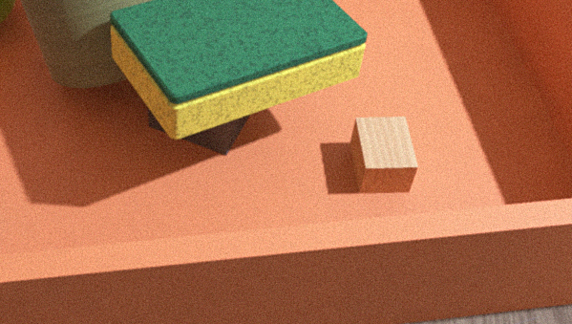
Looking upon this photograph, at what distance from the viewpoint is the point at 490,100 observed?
1.589 ft

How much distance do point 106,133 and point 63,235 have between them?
0.068 metres

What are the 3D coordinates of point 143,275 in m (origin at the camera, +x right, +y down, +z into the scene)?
(-0.055, 0.044, 0.316)

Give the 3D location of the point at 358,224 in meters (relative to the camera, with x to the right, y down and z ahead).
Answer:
(0.029, 0.025, 0.334)

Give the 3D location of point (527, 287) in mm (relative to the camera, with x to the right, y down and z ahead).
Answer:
(111, 58, 384)

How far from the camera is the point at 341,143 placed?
1.489ft

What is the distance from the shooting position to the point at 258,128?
1.494 feet

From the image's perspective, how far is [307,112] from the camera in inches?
18.35

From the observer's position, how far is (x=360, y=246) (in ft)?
1.075

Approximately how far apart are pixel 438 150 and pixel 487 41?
0.099m

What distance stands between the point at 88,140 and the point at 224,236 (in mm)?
148

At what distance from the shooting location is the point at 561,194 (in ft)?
1.462

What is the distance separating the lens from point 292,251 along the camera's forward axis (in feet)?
1.058

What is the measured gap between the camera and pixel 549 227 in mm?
343

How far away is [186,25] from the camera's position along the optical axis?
1.294 ft
